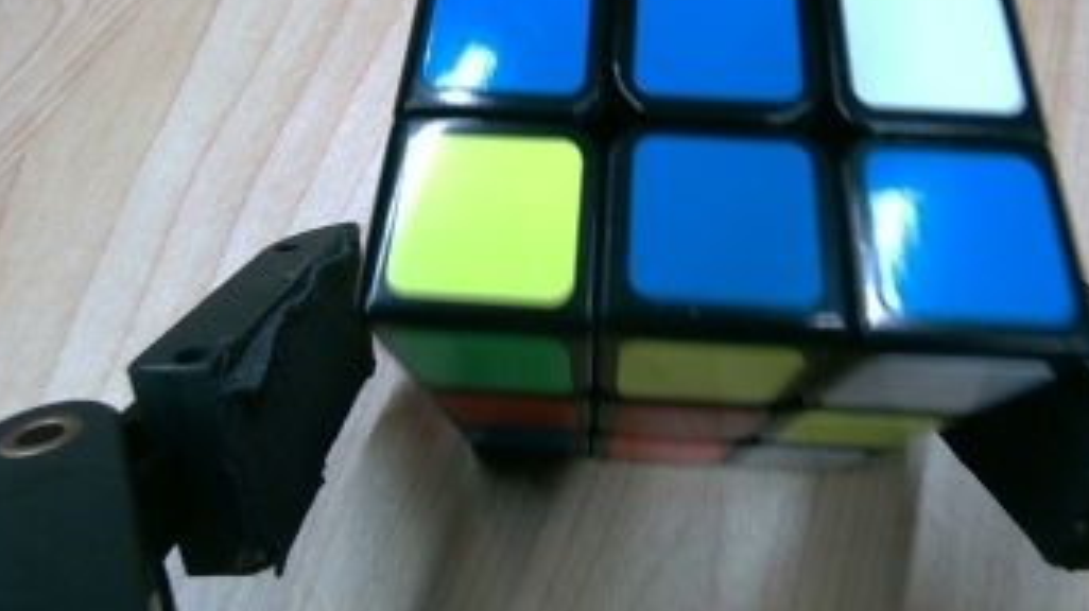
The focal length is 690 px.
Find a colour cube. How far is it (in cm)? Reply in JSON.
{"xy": [724, 259], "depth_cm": 5.4}
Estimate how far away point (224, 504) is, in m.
0.07
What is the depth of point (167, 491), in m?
0.07
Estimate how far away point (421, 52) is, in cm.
6.3
